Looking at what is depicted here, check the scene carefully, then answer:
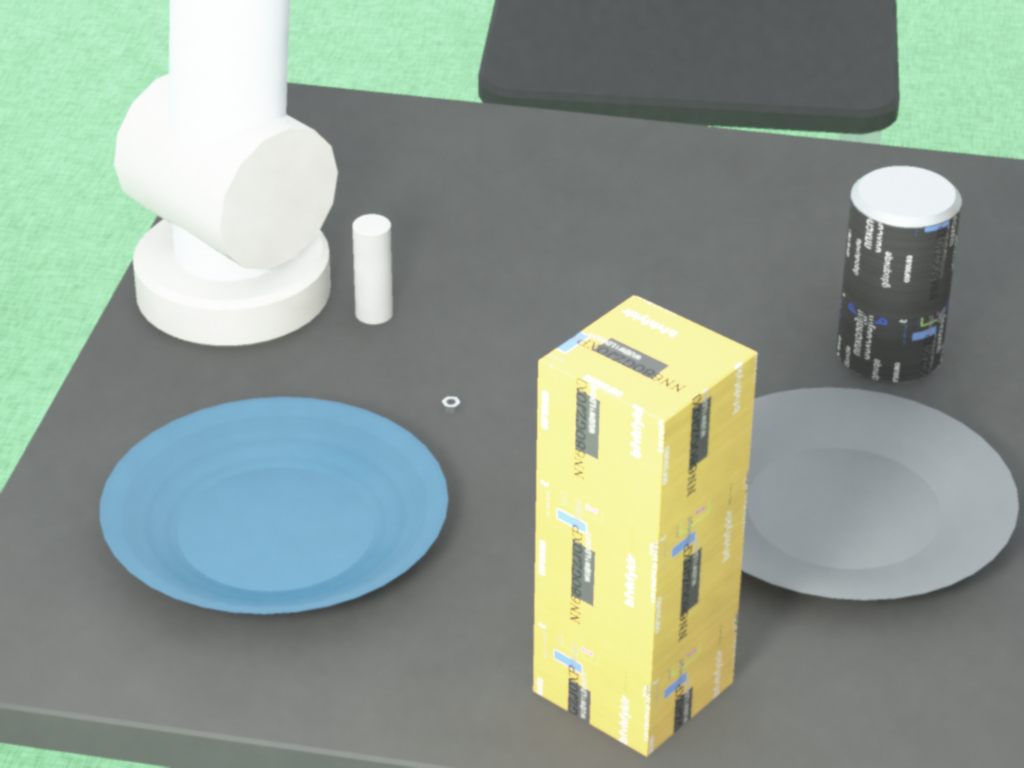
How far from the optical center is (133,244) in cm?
337.4

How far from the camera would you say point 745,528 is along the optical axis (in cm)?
153.1

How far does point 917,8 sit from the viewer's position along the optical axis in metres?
3.897

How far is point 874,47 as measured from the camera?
2854 millimetres

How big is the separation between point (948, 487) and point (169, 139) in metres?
0.516

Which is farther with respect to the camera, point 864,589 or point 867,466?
point 867,466

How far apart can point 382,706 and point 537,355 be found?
333 millimetres

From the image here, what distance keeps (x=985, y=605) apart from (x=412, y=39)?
243.5 centimetres

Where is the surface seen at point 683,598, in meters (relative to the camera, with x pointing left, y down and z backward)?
(-0.086, 0.108, -1.351)

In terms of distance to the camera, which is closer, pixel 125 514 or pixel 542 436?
pixel 542 436

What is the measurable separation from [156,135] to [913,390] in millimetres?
492

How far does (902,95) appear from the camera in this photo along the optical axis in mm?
3692

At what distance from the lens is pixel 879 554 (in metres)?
1.518

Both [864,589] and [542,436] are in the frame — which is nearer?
[542,436]

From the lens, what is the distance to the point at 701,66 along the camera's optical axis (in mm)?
2818

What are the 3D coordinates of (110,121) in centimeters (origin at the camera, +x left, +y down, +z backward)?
(54.2, -35.4, -362.0)

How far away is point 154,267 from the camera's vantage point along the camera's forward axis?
169.4cm

